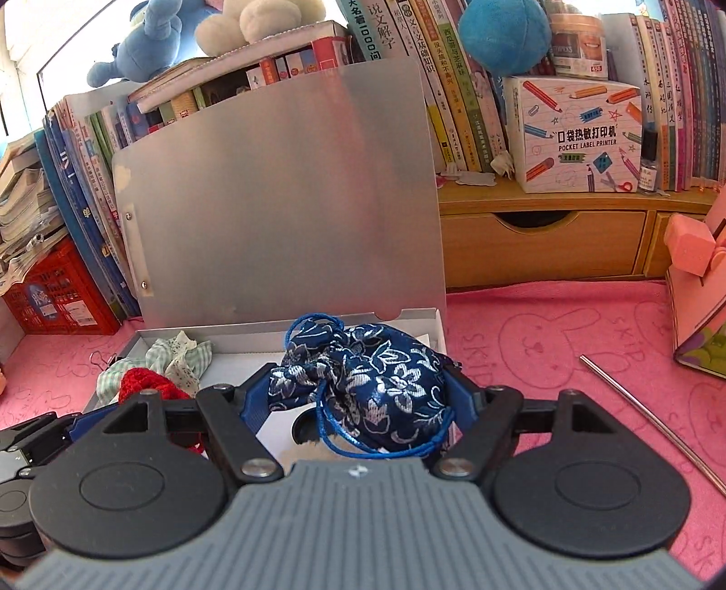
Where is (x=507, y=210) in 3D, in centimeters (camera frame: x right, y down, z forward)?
(11.9, -6.3, 25.0)

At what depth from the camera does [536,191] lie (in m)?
0.242

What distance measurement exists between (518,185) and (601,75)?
0.130 metres

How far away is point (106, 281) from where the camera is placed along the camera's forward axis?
0.336m

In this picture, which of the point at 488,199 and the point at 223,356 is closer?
the point at 488,199

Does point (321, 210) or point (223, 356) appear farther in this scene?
point (223, 356)

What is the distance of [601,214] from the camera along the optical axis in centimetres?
22.9

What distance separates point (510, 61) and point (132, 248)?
1.264 feet

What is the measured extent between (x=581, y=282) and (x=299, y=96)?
0.279 meters

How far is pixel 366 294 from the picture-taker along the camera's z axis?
10.32 inches

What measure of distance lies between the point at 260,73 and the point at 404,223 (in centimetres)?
17.9

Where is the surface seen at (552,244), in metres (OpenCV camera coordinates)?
(0.163, -0.038, 0.253)

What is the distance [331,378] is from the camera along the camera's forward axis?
12.1 cm

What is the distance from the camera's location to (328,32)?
7.81 inches

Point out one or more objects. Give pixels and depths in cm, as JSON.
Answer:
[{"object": "white box", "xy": [582, 135], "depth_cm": 20.3}]

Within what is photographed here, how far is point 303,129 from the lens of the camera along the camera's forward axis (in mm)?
230

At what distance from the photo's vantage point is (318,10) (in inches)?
9.04

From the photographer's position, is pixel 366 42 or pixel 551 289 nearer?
pixel 366 42
